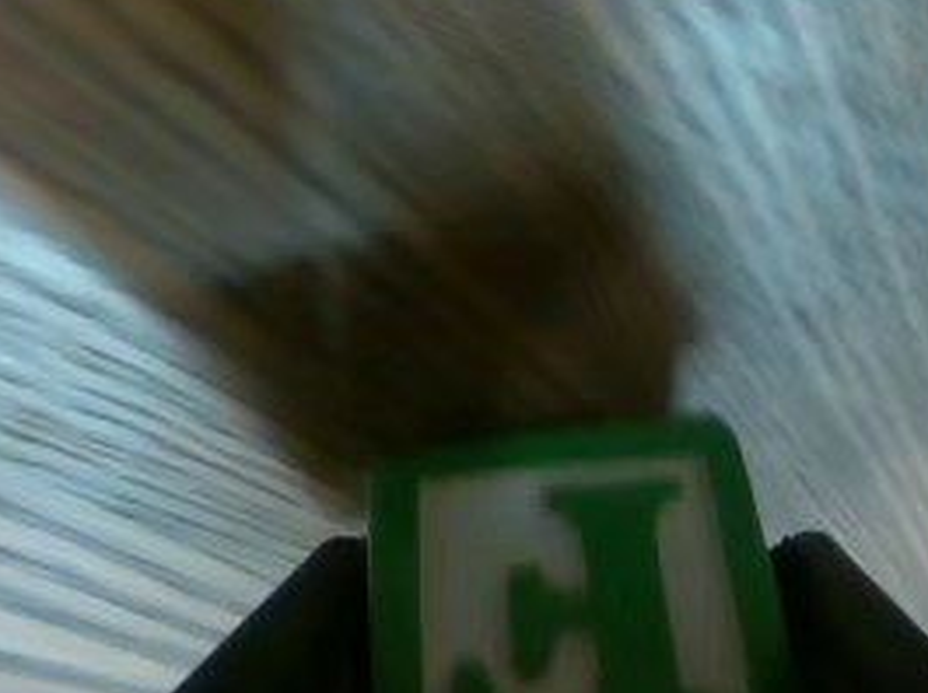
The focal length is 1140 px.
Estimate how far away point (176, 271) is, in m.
0.066
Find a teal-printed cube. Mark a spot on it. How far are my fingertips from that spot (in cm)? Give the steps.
Where the fingertips would meet: at (572, 594), depth ≈ 9.5 cm
Teal-printed cube: at (576, 621), depth ≈ 8.2 cm
Ahead = object depth − fingertip depth = 8.2 − 9.5 = -1.3 cm
Right of the fingertips ≈ 0.0 cm
Down from the fingertips ≈ -0.3 cm
Straight-line distance = √(ahead² + right² + down²) = √((-1.3)² + 0.0² + (-0.3)²) = 1.3 cm
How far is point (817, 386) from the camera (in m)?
0.103
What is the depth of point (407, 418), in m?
0.086
